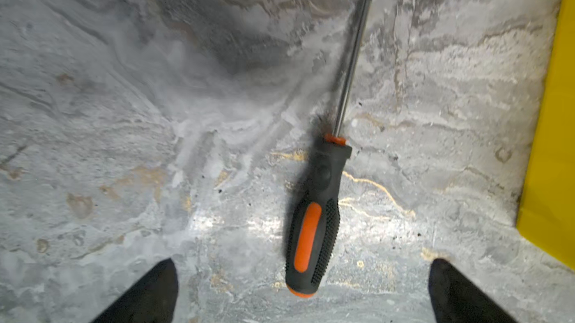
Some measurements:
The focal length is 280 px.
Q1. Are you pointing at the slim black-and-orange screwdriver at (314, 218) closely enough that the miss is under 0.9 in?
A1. Nope

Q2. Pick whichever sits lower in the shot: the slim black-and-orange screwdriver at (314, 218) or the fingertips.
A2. The fingertips

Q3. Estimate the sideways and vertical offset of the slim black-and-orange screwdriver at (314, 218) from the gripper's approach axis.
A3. Right by 0.2 in, down by 1.4 in

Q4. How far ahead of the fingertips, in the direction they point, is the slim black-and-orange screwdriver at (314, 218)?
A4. 2.6 in

